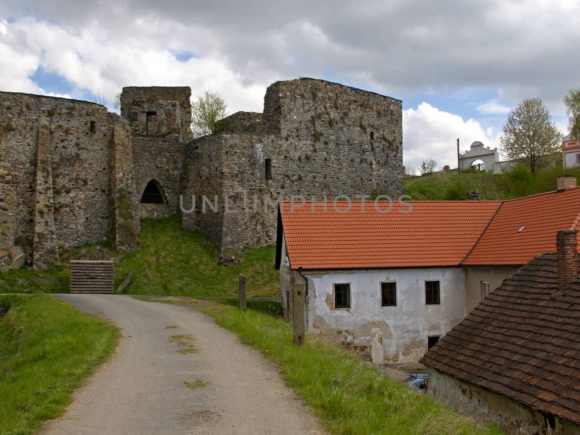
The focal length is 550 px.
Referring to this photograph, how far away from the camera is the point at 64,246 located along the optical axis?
28.4 m

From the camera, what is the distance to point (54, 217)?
2829 centimetres

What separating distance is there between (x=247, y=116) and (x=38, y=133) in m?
11.9

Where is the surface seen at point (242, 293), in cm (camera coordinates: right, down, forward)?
(-173, 275, 2034)

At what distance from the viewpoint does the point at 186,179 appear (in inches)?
1336

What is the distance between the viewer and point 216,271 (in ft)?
95.0

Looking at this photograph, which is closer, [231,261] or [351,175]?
[231,261]

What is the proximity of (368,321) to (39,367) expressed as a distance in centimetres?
1295

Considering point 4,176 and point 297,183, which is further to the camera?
point 297,183

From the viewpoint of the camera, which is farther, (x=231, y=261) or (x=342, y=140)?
(x=342, y=140)

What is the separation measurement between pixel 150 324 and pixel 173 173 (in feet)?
64.7

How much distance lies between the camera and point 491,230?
2315 centimetres

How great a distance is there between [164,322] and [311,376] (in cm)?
800

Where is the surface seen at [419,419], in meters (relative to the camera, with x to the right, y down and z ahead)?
(1.74, 2.71, 7.51)

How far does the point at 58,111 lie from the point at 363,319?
774 inches

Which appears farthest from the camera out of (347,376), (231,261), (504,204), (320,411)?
(231,261)

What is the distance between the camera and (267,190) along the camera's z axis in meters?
32.1

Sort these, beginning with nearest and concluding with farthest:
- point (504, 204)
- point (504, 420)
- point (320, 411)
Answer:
point (320, 411) → point (504, 420) → point (504, 204)

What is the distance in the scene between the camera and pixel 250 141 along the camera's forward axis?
1254 inches

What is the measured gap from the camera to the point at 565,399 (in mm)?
9701

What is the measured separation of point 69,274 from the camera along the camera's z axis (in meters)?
27.0

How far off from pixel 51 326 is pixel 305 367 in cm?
842

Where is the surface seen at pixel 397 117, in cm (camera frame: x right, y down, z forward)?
(749, -695, 3832)
